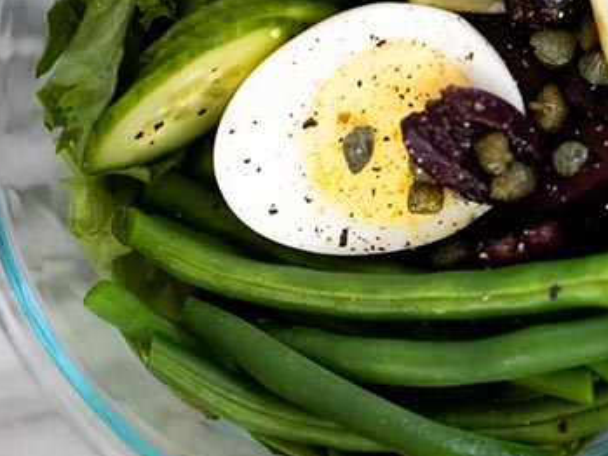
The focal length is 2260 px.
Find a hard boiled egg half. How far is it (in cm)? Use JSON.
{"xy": [345, 101], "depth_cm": 39.4}
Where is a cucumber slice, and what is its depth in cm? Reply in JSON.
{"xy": [187, 87], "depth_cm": 38.8}
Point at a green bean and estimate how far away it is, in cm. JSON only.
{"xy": [415, 291], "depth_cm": 38.8}
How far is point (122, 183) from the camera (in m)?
0.41
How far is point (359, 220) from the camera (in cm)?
40.0
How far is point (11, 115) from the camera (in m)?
0.41
